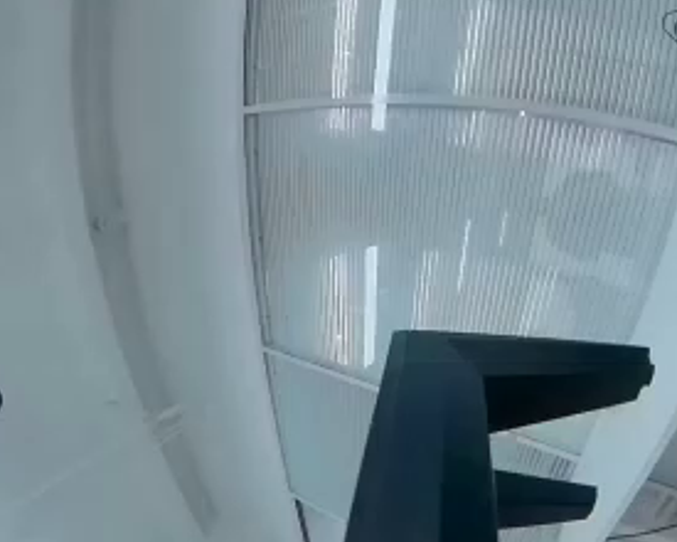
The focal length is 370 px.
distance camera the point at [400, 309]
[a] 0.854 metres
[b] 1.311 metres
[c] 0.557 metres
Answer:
[b] 1.311 metres
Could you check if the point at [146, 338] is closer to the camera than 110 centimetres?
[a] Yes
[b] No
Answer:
[b] No
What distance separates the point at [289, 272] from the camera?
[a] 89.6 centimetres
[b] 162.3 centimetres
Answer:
[b] 162.3 centimetres
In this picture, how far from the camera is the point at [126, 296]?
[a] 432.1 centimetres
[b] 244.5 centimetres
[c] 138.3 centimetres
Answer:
[b] 244.5 centimetres
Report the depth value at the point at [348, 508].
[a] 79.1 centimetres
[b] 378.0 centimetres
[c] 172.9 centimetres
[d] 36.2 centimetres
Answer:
[c] 172.9 centimetres
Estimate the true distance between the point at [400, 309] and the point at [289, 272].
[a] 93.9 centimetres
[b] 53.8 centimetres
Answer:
[b] 53.8 centimetres
